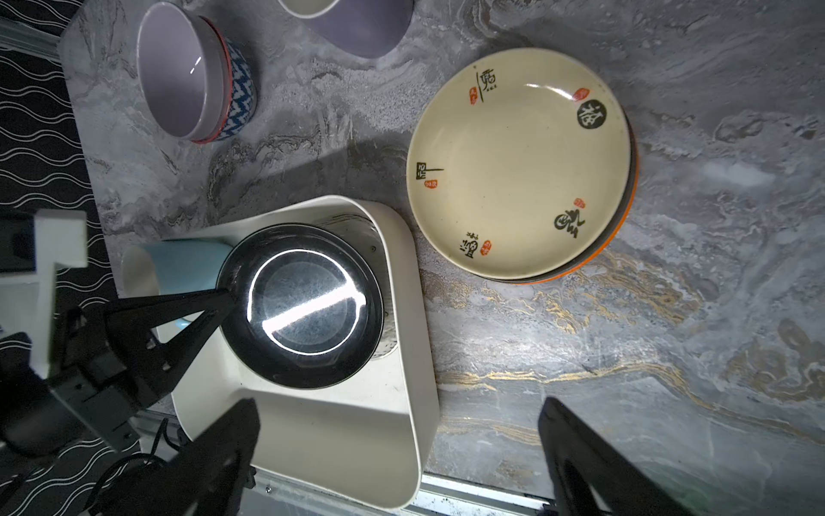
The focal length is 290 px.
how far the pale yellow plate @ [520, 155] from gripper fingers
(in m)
about 0.202 metres
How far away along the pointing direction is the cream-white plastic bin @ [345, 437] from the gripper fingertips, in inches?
about 5.6 inches
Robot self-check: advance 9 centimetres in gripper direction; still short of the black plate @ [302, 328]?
yes
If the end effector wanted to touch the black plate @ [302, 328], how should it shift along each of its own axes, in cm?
8.5 centimetres to the left, 9.2 centimetres down, 14.6 centimetres forward
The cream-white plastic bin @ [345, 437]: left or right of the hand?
left
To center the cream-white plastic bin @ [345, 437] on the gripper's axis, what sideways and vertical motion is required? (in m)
0.058 metres to the left, 0.239 metres down
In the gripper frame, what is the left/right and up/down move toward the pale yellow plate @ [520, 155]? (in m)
0.098 metres to the right, 0.049 metres up
